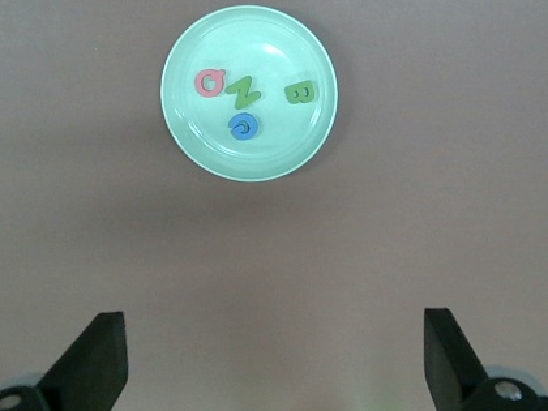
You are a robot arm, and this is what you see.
Question: Give me the fingertip distance to the mint green plate at 248,86. Report lengths in centimetres.
Answer: 43.9 cm

